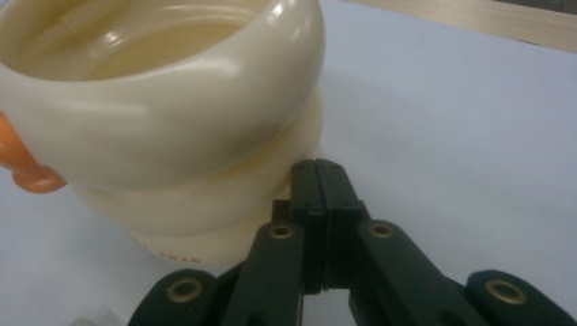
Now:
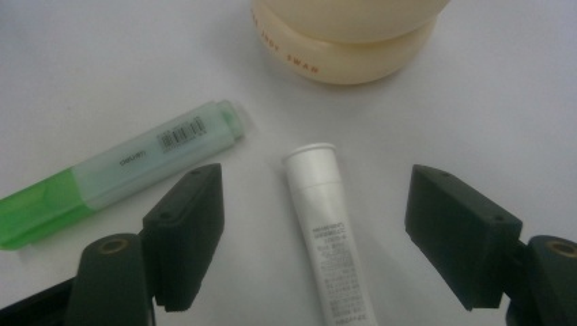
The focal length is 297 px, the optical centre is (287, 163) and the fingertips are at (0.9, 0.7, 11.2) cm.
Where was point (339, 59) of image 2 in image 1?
[219, 242]
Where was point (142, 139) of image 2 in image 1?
out of view
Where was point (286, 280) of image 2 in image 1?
out of view
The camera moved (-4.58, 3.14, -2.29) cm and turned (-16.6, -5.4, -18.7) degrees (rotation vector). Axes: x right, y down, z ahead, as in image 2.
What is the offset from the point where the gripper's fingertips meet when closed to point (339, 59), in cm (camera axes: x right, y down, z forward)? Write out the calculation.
In image 1: (219, 242)
Lens distortion: small
Without the rotation = (219, 242) rotated by (16.6, 5.4, 18.7) degrees = (242, 135)
Parallax in x = 242 - 339 = -97 px
Pixels from centre = 242 - 287 = -45 px
Depth = (focal length × move right - pixels from centre × move ahead) / parallax = (297 × (-4.58) - (-45) × (-2.29)) / (-97) = (-1360.26 - 103.05) / (-97) = -1463.31 / (-97) = 15.1 cm
Right of the camera = (x - centre x) × depth / focal length = (339 - 287) × 15.1 / 297 = 2.6 cm
Down from the camera = (y - centre y) × depth / focal length = (59 - 163) × 15.1 / 297 = -5.3 cm
From the fingertips = (right, down, depth) - fingertips = (2.6, -5.3, 15.1) - (0.9, 0.7, 11.2) = (1.7, -6.0, 3.9) cm
Would the fingertips close on that exact spot? no
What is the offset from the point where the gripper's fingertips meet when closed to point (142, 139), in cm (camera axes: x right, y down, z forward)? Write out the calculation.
In image 1: out of view, so can't triangulate
Depth by eye ≈ 14.3 cm
Right of the camera = (x - centre x) × depth / focal length = (142 - 287) × 14.3 / 297 = -7.0 cm
Down from the camera = (y - centre y) × depth / focal length = (139 - 163) × 14.3 / 297 = -1.2 cm
From the fingertips = (right, down, depth) - fingertips = (-7.0, -1.2, 14.3) - (0.9, 0.7, 11.2) = (-7.9, -1.9, 3.1) cm
Would the fingertips close on that exact spot? no
